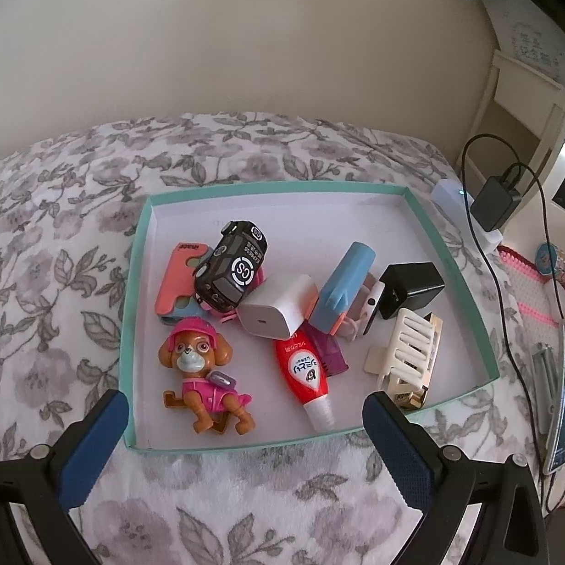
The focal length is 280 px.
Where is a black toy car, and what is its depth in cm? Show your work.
Position in the image: (231, 266)
Opposite edges: (211, 254), (254, 281)
Apparent span = √((254 - 211)² + (281 - 254)²) = 51 px
True span ≈ 3.4 cm
Depth = focal length × true span / apparent span = 280 × 3.4 / 51 = 18.7 cm
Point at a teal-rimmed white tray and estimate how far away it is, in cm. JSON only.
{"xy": [136, 243], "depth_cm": 22.7}
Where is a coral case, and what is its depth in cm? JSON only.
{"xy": [176, 280], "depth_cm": 21.5}
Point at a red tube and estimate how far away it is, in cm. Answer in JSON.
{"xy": [305, 376], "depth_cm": 17.7}
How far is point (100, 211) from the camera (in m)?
0.295
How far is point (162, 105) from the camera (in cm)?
43.9
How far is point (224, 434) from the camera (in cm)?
17.8
